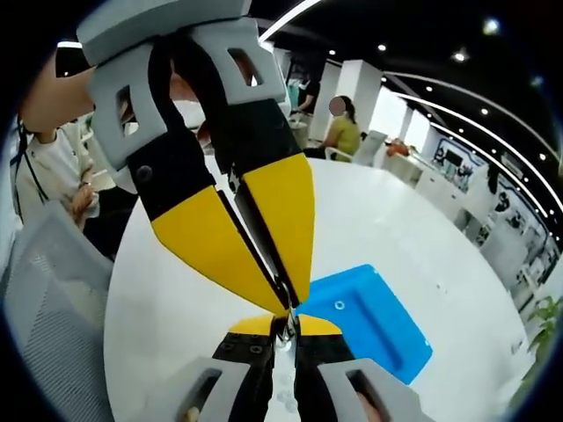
What's the z-distance of the point at (332, 107) from the camera? Measure in cm. Number only.
Answer:
153.5
Depth-wise, the tweezers at (283, 332) or the point at (410, 306): which comes first?
Answer:
tweezers at (283, 332)
between the point at (356, 325) and the point at (202, 327) which is further from camera
Answer:
point at (356, 325)
Let me know the depth of the point at (417, 338). Measure in cm. Number only.
Answer:
15.7
Is the point at (380, 315) nearer to the point the photo was taken from than the point at (333, 135)?
Answer:
Yes.
In the actual world, the tweezers at (283, 332) is how far from the point at (356, 325)? Measure in cm. Number only.
Answer:
18.1
